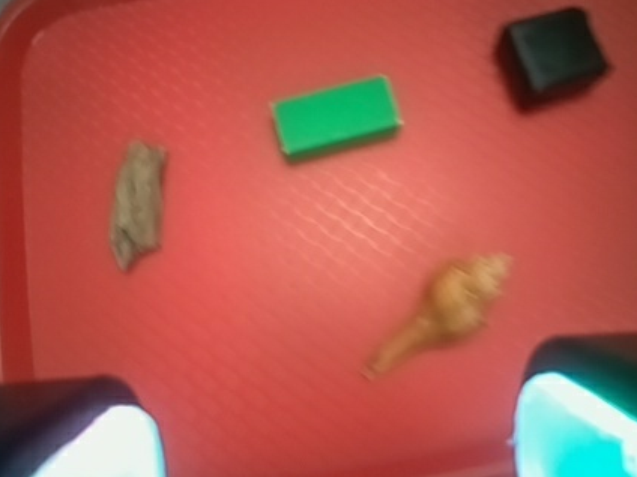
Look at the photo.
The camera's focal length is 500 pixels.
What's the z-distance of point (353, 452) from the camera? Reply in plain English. Relative to the camera, point (353, 452) sits at a depth of 229 mm.
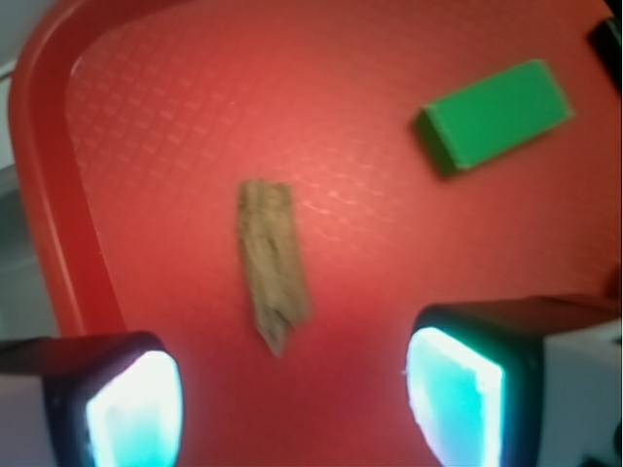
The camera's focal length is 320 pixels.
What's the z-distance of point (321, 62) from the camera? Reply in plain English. Relative to the camera, point (321, 62) sits at a depth of 135 mm.
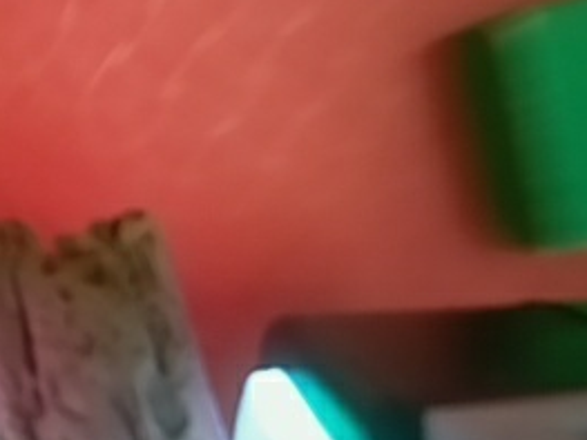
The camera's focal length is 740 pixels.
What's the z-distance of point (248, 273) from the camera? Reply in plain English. Relative to the camera, point (248, 273) sits at a depth of 98 mm.
